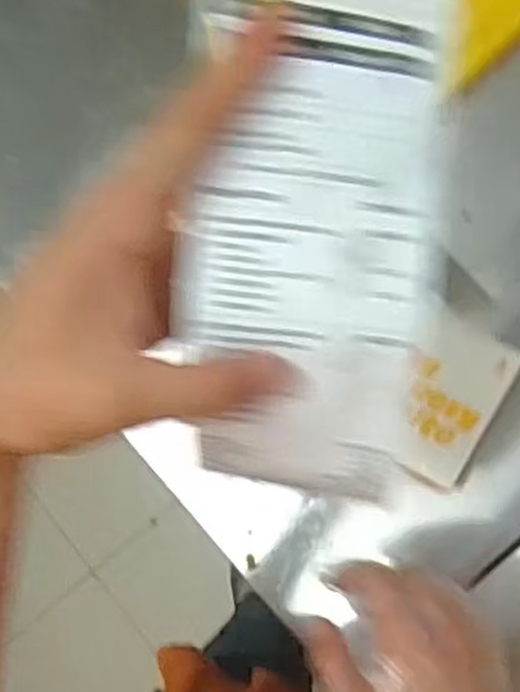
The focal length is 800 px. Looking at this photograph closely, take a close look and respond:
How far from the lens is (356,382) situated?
0.278m

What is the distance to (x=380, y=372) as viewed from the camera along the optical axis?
27.6 centimetres

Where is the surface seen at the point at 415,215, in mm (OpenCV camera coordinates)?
(52, -41, 274)

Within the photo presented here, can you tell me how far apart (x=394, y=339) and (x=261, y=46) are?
10.0 cm

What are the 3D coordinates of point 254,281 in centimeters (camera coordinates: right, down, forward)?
(-0.1, -1.9, 27.7)

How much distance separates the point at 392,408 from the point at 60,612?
52.46 inches

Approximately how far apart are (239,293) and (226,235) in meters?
0.018

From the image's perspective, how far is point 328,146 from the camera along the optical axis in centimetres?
27.7

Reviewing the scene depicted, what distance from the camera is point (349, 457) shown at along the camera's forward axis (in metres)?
0.292

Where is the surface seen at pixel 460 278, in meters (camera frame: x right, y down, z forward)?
(0.155, -0.048, 0.626)

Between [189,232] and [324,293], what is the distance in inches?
1.86

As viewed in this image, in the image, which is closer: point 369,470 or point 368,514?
point 369,470

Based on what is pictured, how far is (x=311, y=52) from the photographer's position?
28.1 cm

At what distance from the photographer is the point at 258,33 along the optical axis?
28.1 centimetres

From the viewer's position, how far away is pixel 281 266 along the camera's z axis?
27.6 cm

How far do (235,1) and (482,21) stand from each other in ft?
1.465

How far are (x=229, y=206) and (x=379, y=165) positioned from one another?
0.165 feet

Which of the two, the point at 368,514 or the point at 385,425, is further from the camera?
the point at 368,514

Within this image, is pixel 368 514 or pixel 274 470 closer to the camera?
pixel 274 470

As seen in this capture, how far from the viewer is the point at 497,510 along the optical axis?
702 millimetres

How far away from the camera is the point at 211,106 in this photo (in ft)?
0.914
